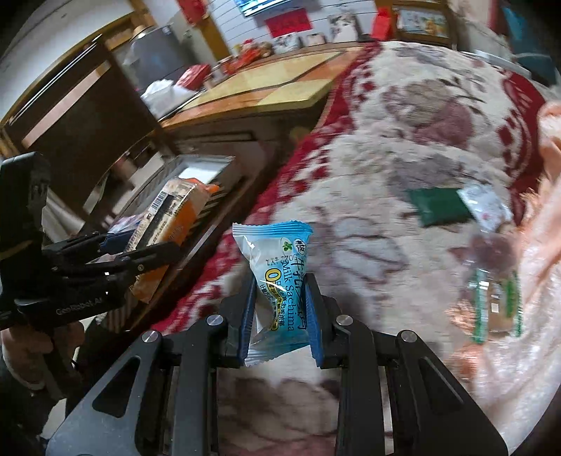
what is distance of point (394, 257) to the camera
Around 7.2 in.
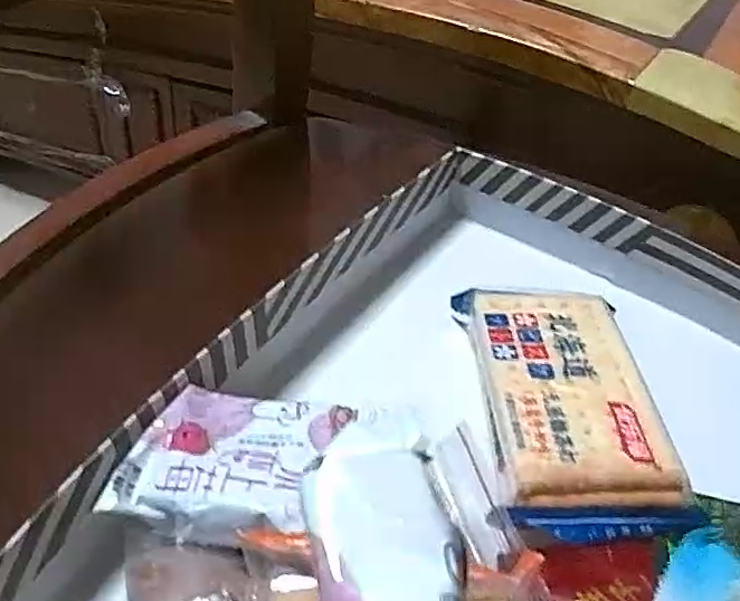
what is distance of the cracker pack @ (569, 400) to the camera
Around 8.4 in.
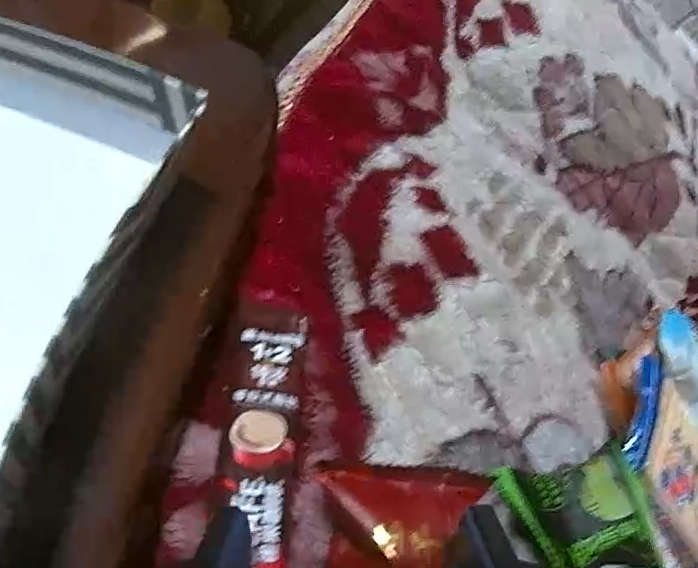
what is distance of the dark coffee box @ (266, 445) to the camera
Around 5.9 in.
